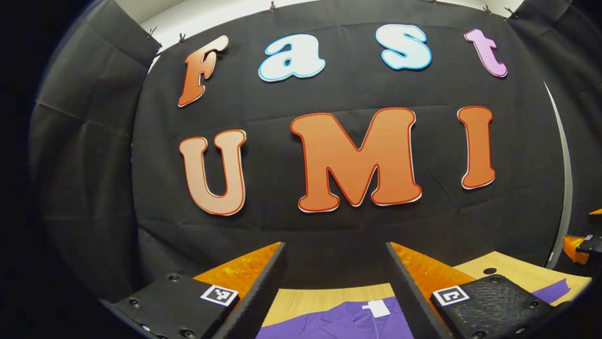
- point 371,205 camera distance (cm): 60
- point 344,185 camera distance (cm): 60
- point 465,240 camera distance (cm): 55
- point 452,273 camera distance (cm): 8
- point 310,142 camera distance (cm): 61
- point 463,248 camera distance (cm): 55
